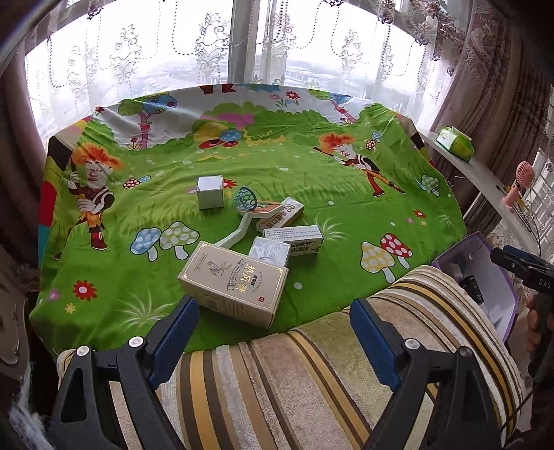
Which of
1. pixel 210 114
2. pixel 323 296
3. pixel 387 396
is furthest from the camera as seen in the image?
pixel 210 114

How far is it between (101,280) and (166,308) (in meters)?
0.10

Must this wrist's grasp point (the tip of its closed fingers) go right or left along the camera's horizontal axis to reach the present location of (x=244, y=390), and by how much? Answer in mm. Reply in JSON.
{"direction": "left", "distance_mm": 19}

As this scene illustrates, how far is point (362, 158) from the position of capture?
50.3 centimetres

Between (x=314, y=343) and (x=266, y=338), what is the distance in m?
0.05

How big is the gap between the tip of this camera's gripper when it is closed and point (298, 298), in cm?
12.0

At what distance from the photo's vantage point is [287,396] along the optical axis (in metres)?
0.11

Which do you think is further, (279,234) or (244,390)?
(279,234)

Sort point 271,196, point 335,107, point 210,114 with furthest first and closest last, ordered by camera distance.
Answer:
point 335,107
point 210,114
point 271,196

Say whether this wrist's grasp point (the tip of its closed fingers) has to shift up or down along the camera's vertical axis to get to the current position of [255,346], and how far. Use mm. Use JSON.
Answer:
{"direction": "down", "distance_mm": 56}

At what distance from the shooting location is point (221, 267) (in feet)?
0.65

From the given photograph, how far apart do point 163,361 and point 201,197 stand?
27.0 centimetres

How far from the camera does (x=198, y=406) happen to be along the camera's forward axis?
0.10m

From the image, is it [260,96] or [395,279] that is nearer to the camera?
[395,279]

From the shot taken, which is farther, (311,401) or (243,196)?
(243,196)

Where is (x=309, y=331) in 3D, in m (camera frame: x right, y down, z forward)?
(0.032, 0.082, 0.177)

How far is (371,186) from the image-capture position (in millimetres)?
420

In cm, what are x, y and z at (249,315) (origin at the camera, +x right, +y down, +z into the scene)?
(-2.3, 7.2, 19.3)

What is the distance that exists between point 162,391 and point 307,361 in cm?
11.1

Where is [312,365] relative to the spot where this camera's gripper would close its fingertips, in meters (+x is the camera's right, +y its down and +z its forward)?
(0.029, 0.057, 0.005)

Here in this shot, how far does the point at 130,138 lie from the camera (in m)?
0.39

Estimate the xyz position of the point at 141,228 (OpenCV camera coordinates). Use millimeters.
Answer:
(-198, -17, 278)

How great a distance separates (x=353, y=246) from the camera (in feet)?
0.99

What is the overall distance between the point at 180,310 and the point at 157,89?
649 millimetres

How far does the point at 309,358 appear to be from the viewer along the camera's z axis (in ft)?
0.47

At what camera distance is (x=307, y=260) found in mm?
278

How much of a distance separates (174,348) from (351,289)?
0.23 m
